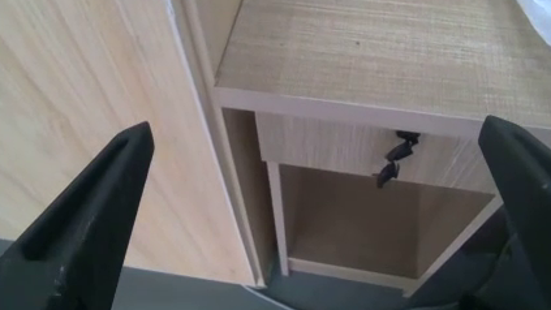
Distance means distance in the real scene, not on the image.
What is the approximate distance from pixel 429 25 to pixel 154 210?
41.3 cm

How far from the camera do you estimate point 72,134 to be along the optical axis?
43.4 cm

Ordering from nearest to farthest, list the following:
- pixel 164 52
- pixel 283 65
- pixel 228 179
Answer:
pixel 164 52, pixel 283 65, pixel 228 179

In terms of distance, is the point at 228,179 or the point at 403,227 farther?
the point at 403,227

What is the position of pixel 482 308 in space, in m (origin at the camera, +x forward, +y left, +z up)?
(0.895, -0.434, -0.321)

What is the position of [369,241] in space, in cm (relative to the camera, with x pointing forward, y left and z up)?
(86.2, -18.8, -17.5)

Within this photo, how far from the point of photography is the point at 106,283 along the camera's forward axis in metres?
0.095

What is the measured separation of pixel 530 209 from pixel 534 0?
31.0 centimetres

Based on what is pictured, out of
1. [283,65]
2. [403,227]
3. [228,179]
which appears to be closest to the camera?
[283,65]

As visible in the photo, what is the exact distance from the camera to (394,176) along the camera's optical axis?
0.399 meters

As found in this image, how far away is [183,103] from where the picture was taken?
1.182ft

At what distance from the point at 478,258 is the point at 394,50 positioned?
0.747 meters

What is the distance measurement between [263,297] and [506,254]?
0.542 meters

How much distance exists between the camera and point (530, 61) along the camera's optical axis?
360 mm

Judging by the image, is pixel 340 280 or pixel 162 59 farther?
pixel 340 280

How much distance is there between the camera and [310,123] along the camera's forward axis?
397 millimetres

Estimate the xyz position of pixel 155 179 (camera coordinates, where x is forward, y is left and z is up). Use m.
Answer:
(0.497, 0.140, -0.028)

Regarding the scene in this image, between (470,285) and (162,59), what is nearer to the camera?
(162,59)

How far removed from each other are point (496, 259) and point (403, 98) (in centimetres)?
76.4

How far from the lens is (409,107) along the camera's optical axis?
33.8 cm

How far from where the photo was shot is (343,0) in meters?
0.405

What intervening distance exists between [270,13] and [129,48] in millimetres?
145

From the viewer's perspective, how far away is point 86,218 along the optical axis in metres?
0.091
